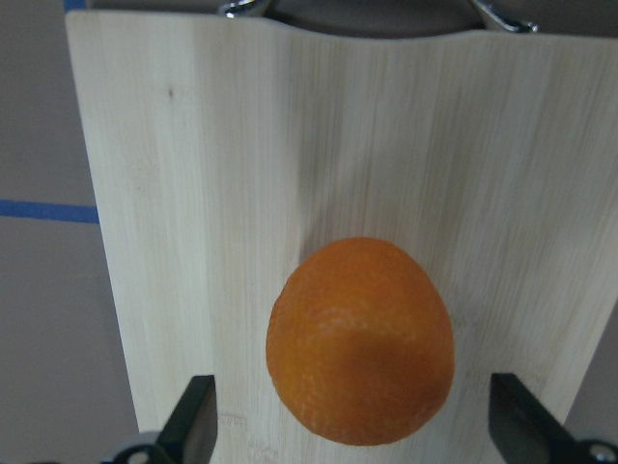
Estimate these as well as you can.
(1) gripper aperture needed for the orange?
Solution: Probably around 7.2cm.
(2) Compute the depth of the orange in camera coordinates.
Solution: It's 14.9cm away.
